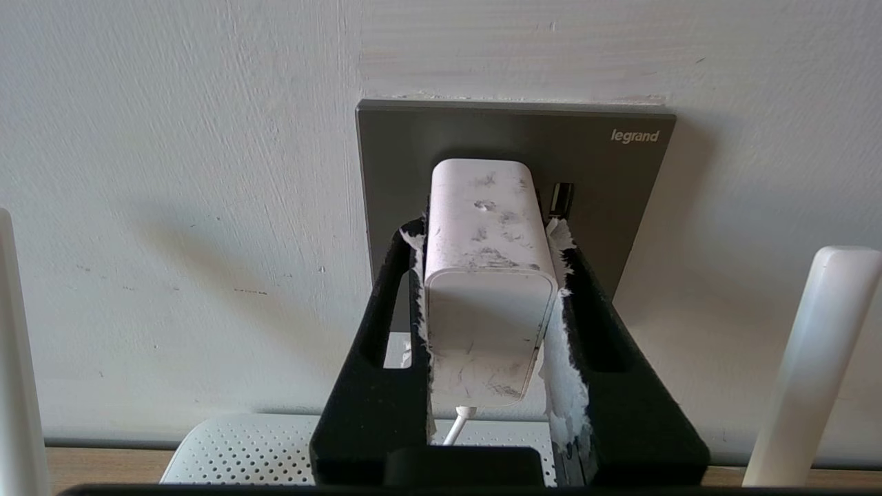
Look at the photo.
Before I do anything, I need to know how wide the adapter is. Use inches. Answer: The adapter: about 1.2 inches.
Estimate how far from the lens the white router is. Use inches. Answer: I'd estimate 8.3 inches.
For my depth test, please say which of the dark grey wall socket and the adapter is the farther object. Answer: The dark grey wall socket is deeper.
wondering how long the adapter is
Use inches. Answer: Estimated 2.8 inches.
